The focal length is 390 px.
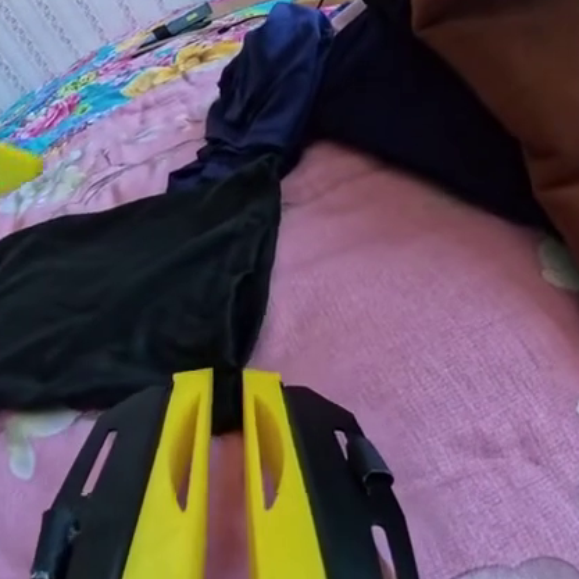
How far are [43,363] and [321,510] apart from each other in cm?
20.9

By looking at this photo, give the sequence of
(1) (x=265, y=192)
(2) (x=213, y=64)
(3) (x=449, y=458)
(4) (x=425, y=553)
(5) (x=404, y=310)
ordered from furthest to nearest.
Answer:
(2) (x=213, y=64), (1) (x=265, y=192), (5) (x=404, y=310), (3) (x=449, y=458), (4) (x=425, y=553)

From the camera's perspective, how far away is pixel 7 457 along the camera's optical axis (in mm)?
166

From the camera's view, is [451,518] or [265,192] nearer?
[451,518]

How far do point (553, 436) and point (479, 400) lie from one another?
0.033m

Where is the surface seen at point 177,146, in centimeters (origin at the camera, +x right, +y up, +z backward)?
(-10.4, 14.3, -36.2)

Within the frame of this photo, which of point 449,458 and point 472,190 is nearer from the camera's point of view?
point 449,458

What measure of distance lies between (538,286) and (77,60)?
1801mm

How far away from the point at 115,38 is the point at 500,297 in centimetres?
173.5

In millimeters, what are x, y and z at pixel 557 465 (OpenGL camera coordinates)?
(101, -57, -115)

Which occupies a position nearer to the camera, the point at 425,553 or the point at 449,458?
the point at 425,553

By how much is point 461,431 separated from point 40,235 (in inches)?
13.90

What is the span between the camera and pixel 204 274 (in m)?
0.216

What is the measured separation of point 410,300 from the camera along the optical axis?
0.180 m

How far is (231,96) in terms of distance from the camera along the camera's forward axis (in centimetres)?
35.6

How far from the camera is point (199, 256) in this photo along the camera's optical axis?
226 mm

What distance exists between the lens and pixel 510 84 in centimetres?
15.1

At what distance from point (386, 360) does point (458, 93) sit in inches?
6.51

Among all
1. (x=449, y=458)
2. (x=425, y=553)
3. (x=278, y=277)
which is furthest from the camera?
(x=278, y=277)

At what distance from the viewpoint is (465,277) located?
18.3cm

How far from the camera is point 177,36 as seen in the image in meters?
0.844

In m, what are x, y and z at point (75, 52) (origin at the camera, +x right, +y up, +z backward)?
(-0.813, 1.031, -1.320)

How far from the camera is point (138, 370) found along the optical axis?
0.184 metres
